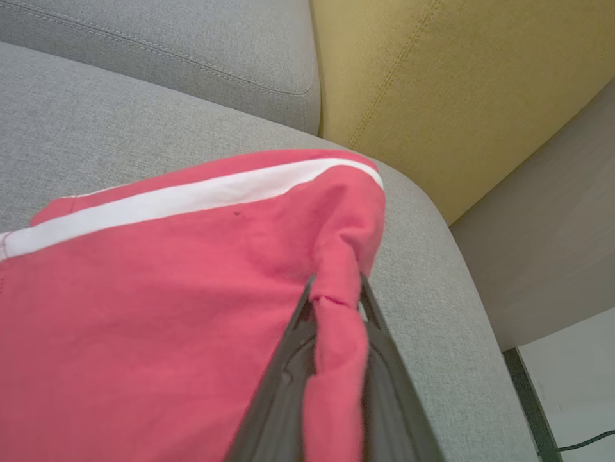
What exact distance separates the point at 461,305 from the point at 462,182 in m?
0.31

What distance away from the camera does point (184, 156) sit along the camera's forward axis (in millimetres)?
244

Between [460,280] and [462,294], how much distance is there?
0.02 metres

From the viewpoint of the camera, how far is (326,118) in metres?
0.51

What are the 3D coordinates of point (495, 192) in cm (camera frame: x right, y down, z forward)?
(33.2, -6.8, 53.9)

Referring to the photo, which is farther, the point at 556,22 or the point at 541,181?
the point at 541,181

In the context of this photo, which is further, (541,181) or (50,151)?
(541,181)

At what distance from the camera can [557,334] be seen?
0.62 m

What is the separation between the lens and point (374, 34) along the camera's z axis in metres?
0.41

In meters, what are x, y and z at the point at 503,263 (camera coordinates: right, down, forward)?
(0.332, 0.054, 0.507)

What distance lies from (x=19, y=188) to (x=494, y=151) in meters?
0.53

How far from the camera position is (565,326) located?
0.59 m

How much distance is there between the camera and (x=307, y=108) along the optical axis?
1.597 ft

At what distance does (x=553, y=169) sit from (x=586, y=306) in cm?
27.3

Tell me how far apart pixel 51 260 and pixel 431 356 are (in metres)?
0.22

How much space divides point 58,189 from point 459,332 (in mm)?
289

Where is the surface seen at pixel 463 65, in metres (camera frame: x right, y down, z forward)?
(0.184, -0.195, 0.371)

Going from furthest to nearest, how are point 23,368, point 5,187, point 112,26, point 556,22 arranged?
point 112,26 → point 556,22 → point 5,187 → point 23,368

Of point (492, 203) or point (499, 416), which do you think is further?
point (492, 203)

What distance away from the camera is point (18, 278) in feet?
0.43

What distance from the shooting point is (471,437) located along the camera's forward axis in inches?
7.33

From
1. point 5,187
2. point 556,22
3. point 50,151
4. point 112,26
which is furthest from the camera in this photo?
point 112,26

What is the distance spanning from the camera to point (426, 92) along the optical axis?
399 millimetres
